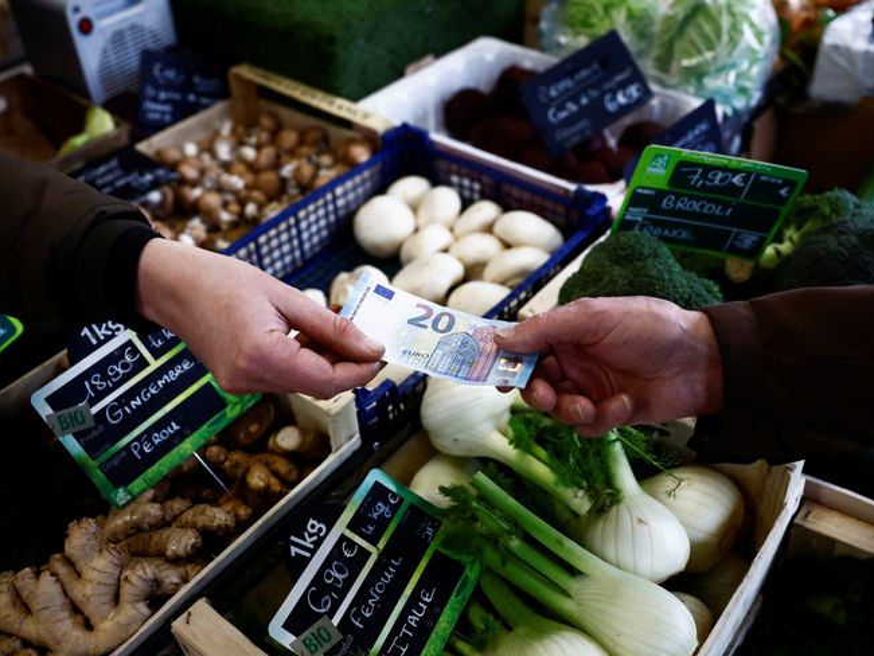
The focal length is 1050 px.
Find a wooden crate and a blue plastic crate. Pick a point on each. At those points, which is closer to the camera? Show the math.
Wooden crate: pixel (256, 105), depth ≈ 117.3 cm
Blue plastic crate: pixel (335, 245), depth ≈ 105.5 cm
Comparison: 105.5 < 117.3
Answer: blue plastic crate
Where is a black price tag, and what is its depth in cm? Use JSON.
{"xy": [135, 410], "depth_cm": 70.7}
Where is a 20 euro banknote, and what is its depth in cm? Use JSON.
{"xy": [434, 336], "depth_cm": 67.9}
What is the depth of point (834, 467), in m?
0.783
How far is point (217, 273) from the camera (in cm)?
61.9
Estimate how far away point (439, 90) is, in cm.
118.0
